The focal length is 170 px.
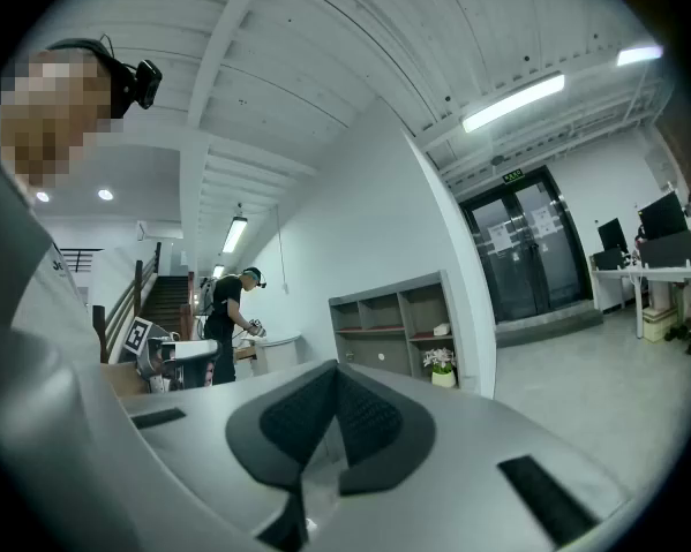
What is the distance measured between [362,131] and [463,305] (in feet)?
5.067

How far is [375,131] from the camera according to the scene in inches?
44.92

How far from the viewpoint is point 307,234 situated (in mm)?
1810

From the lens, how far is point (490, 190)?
8.071 ft

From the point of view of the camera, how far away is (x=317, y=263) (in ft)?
5.553

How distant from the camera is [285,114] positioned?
42.92 inches

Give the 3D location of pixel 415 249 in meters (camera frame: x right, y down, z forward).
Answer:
(0.427, -0.158, 1.004)

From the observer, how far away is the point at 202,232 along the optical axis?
2.424m

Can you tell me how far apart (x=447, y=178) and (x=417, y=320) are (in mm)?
2275

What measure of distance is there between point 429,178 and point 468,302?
821 mm

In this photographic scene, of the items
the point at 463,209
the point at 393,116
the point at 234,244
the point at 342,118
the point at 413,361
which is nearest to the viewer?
the point at 413,361

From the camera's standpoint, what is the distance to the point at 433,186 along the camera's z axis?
991mm

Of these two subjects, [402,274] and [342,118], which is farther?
[342,118]

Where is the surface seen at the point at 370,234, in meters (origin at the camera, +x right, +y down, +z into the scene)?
(0.187, -0.303, 1.237)

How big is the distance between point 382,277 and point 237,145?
161.2cm

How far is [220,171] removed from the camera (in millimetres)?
1471

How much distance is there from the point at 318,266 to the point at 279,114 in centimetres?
144.7

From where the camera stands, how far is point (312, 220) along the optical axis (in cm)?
174.9

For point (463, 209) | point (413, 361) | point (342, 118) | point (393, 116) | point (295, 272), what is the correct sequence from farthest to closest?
1. point (463, 209)
2. point (295, 272)
3. point (342, 118)
4. point (393, 116)
5. point (413, 361)

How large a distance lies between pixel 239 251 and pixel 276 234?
1772 millimetres

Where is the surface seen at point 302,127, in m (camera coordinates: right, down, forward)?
(-0.387, -1.373, 1.260)

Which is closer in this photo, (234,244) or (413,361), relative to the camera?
(413,361)

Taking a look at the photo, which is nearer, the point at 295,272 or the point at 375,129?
the point at 375,129
